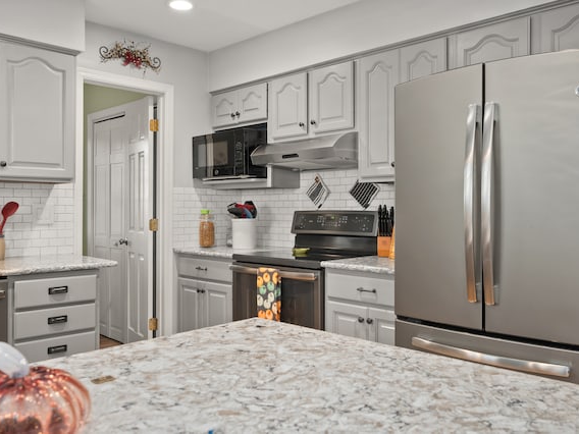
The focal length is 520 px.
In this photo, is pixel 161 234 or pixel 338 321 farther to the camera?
pixel 161 234

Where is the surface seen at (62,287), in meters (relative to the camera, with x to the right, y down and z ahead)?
(-1.26, 0.39, 2.90)

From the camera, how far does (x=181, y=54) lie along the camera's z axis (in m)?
4.24

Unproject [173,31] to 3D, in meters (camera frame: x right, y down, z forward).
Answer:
(-0.86, -1.39, 3.88)

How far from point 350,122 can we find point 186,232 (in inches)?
67.9

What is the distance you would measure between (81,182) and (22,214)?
1.37 feet

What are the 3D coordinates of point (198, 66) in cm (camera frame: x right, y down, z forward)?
(-77, -126, 436)

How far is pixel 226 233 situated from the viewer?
4.55m

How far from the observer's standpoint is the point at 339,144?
10.9 feet

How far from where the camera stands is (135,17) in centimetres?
362

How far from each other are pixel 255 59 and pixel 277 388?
11.4ft

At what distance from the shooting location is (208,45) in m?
4.22

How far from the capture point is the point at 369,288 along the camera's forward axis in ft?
9.20

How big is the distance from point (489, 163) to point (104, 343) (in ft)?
12.4

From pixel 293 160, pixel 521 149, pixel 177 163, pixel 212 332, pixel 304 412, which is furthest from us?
pixel 177 163

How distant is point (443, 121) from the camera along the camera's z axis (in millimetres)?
2240

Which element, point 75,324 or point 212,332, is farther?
point 75,324

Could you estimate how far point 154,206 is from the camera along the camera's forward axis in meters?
4.22

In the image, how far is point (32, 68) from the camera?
3.12 m

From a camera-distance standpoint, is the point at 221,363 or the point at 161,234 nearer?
the point at 221,363

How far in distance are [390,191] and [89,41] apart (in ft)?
7.74

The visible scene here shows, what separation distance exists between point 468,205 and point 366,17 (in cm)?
173

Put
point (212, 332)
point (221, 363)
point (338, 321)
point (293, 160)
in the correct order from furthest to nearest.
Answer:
point (293, 160) → point (338, 321) → point (212, 332) → point (221, 363)
